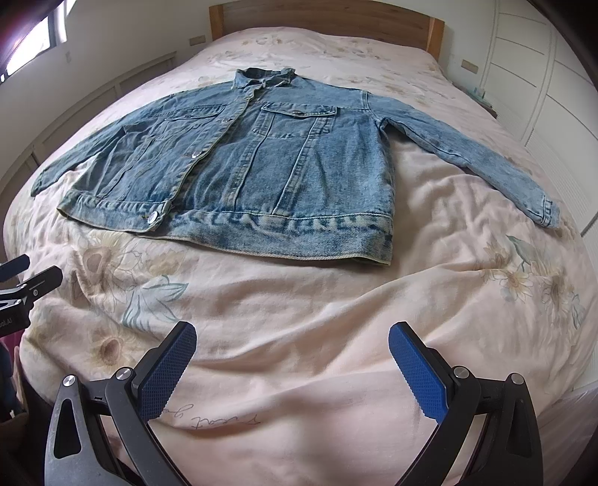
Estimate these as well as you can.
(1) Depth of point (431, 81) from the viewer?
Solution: About 27 in
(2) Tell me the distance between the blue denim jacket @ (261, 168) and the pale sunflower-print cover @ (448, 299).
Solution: About 9 in
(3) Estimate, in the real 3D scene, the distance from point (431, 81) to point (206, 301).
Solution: About 47 in
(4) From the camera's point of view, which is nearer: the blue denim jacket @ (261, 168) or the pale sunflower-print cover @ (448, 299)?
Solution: The pale sunflower-print cover
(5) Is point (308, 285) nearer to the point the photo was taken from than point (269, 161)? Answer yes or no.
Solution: Yes
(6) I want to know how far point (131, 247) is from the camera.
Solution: About 8 in
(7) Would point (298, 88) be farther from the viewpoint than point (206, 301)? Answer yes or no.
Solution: Yes
